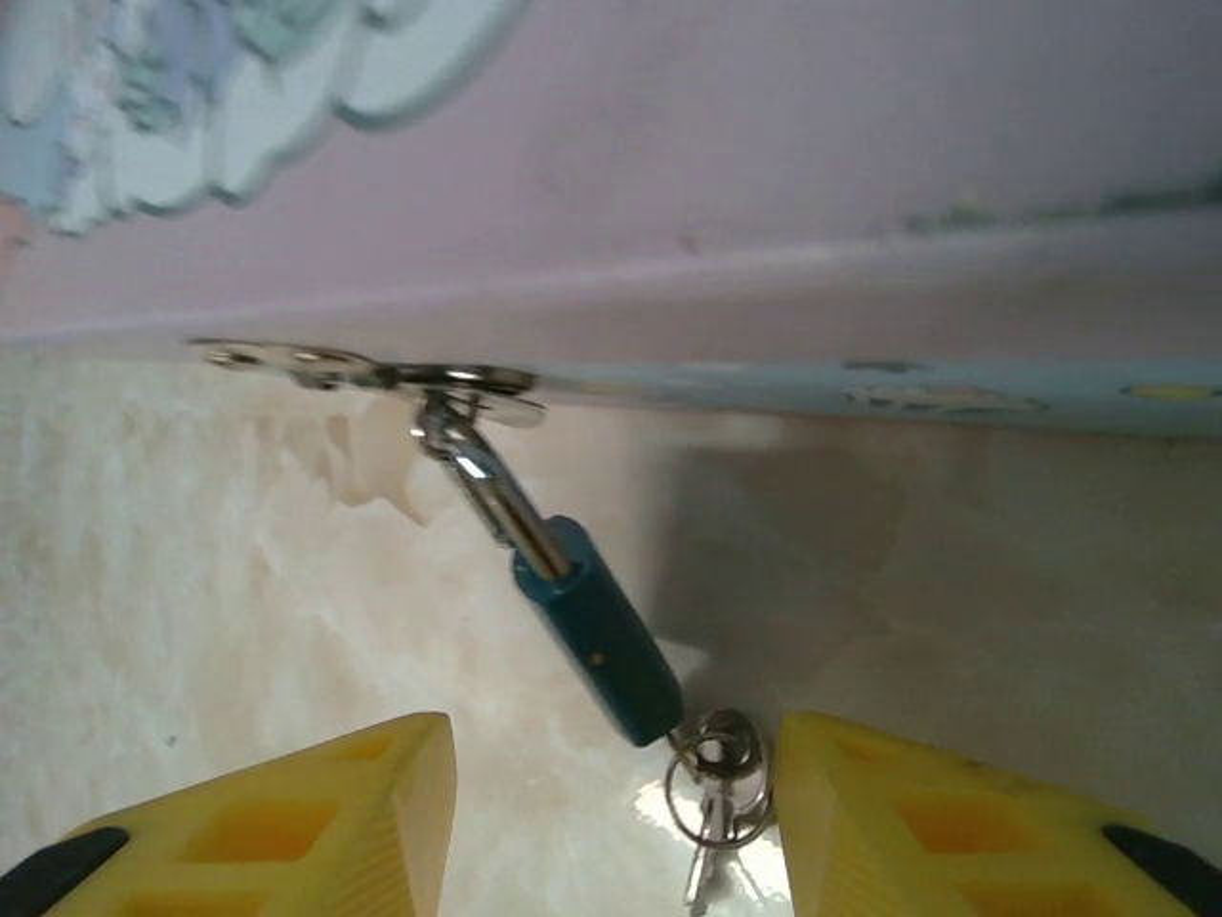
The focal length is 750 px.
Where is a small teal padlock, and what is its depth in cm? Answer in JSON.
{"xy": [596, 640], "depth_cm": 9.1}
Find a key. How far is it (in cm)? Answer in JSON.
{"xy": [720, 767], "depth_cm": 10.8}
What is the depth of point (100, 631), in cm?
26.4
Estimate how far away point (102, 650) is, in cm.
26.1
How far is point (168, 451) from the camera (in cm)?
23.9
